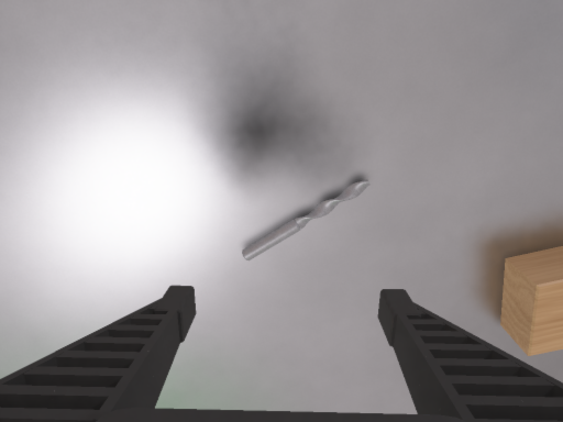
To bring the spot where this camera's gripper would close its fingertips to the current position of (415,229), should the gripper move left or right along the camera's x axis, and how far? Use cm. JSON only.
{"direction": "right", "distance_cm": 7.3}

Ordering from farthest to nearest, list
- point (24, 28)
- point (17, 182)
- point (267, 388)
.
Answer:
point (267, 388) → point (17, 182) → point (24, 28)

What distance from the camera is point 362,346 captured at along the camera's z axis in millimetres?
232

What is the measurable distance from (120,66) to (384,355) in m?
0.23

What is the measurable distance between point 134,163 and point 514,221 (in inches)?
8.16

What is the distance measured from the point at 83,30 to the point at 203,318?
0.524ft

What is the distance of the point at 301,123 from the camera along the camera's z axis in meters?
0.17

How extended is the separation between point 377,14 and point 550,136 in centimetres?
11.0

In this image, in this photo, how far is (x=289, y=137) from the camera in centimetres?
17.0

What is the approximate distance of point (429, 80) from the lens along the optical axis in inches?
6.41

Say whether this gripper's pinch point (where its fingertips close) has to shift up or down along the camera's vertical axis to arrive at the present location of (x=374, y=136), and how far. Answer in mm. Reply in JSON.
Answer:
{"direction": "up", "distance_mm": 70}

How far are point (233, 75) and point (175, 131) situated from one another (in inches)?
1.49

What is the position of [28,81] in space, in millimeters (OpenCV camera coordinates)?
(-110, -56, 152)

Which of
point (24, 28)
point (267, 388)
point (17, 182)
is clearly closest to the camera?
point (24, 28)

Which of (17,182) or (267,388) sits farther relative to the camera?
(267,388)

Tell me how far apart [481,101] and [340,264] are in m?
0.11

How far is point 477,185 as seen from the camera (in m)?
0.19

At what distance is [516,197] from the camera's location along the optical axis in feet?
0.63

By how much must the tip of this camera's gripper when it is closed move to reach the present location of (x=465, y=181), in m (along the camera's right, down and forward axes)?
(0.096, -0.049, 0.057)

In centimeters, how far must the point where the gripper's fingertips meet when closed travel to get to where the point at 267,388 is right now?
14.6

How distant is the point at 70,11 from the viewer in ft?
0.47

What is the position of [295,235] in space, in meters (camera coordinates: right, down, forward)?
(0.008, 0.014, 0.193)

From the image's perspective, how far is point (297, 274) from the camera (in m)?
0.20

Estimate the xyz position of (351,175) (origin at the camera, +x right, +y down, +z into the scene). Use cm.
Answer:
(3.6, -1.8, 18.0)

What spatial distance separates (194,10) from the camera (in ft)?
0.47

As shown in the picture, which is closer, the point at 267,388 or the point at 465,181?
the point at 465,181

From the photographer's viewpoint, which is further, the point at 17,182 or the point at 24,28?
the point at 17,182
